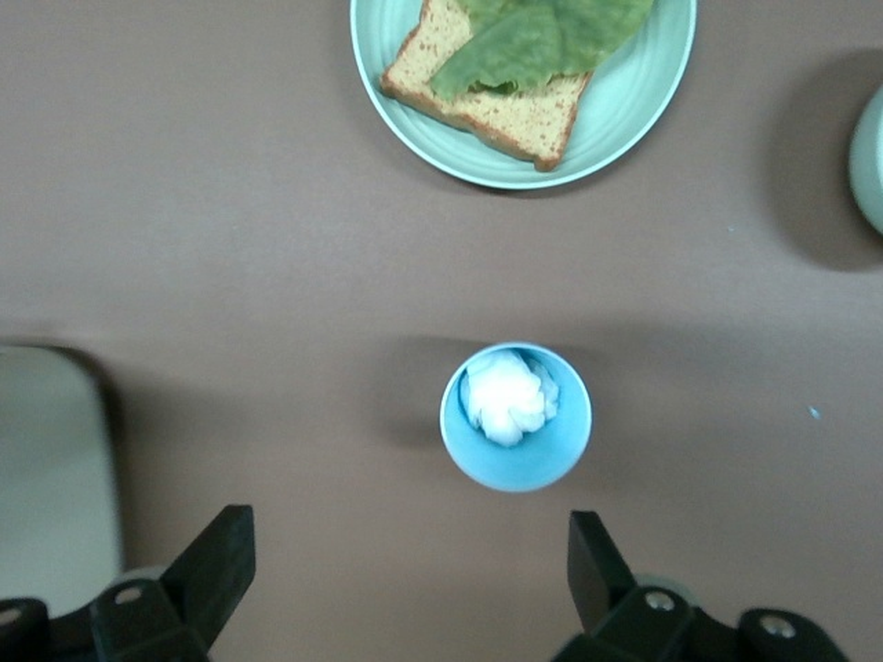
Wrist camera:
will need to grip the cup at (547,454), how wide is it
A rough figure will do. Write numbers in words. three inches
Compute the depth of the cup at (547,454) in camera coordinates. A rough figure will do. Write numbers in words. twelve inches
